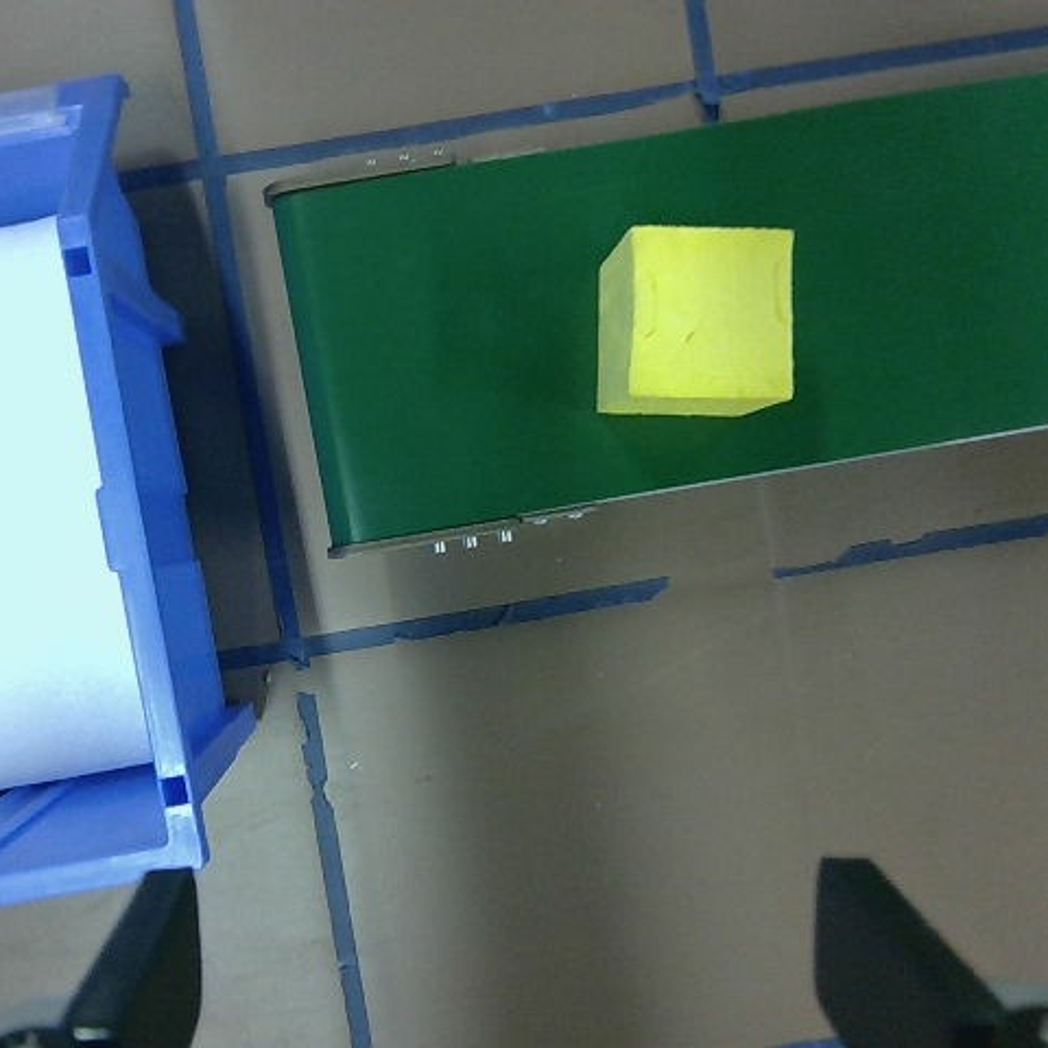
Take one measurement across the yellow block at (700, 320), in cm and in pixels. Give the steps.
Physical size ≈ 7.5 cm
Edges: (599, 319), (791, 322)
Apparent size = sqrt((791 - 599)^2 + (322 - 319)^2) = 192 px
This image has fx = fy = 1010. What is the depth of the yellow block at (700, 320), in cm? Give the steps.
Depth = focal length * physical size / apparent size = 1010 * 7.5 / 192 = 39.5 cm
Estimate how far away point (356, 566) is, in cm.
49.4
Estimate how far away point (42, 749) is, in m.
0.457
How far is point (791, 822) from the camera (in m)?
0.495
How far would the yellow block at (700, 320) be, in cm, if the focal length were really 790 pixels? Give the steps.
Depth = focal length * physical size / apparent size = 790 * 7.5 / 192 = 30.9 cm
